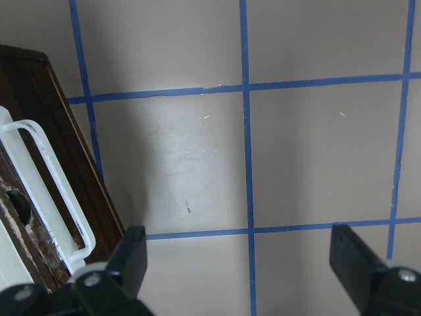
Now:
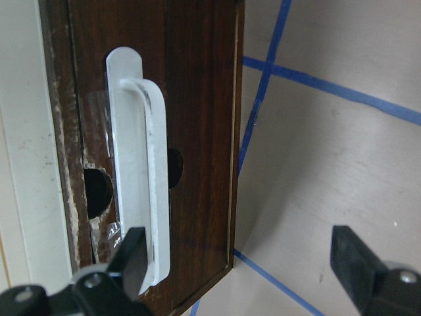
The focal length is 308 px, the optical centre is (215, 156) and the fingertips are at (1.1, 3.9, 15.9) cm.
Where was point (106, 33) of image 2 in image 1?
out of view
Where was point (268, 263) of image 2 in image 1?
[155, 225]
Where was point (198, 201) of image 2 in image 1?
[86, 204]
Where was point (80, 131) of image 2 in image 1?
out of view
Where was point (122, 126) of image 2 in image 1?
[18, 156]
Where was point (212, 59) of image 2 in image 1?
[48, 104]
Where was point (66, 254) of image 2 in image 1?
[18, 255]
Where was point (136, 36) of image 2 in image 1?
out of view
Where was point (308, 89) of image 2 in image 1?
[120, 101]
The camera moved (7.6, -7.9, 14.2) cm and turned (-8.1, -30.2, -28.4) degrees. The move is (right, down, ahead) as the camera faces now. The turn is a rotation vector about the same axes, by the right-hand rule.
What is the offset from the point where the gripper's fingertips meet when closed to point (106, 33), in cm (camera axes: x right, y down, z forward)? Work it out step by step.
Same point in image 1: out of view, so can't triangulate
Depth ~ 20.3 cm
Right of the camera = (x - centre x) * depth / focal length = (106 - 215) * 20.3 / 308 = -7.2 cm
Down from the camera = (y - centre y) * depth / focal length = (33 - 156) * 20.3 / 308 = -8.1 cm
Offset = (right, down, depth) - fingertips = (-7.2, -8.1, 20.3) - (1.1, 3.9, 15.9) = (-8.3, -12.0, 4.4) cm
Between the fingers? no
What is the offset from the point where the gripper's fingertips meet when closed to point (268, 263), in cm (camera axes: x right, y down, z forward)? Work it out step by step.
Same point in image 1: (155, 225)
Lens distortion: small
With the camera's turn undone = (155, 225) rotated by (8.1, 30.2, 28.4) degrees = (299, 186)
Disparity in y = 186 - 263 = -77 px
Pixels from centre = 186 - 156 = 30 px
Depth = (focal length * move down - pixels from centre * move ahead) / disparity = (308 * (-7.9) - 30 * 14.2) / (-77) = (-2433.2 - 426) / (-77) = -2859.2 / (-77) = 37.1 cm
Right of the camera = (x - centre x) * depth / focal length = (268 - 215) * 37.1 / 308 = 6.4 cm
Down from the camera = (y - centre y) * depth / focal length = (263 - 156) * 37.1 / 308 = 12.9 cm
Offset = (right, down, depth) - fingertips = (6.4, 12.9, 37.1) - (1.1, 3.9, 15.9) = (5.3, 9.0, 21.2) cm
Between the fingers? no
